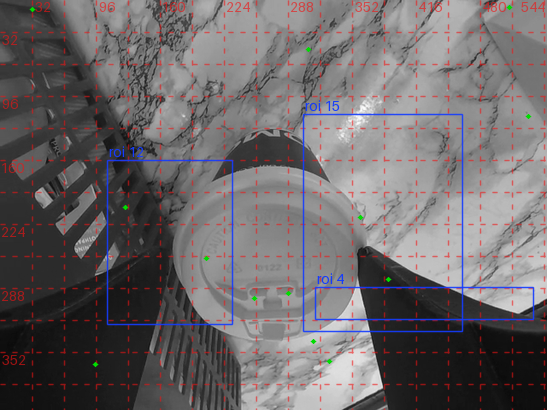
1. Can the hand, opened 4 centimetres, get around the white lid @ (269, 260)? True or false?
false
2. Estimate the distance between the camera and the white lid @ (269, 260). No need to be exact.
14 centimetres
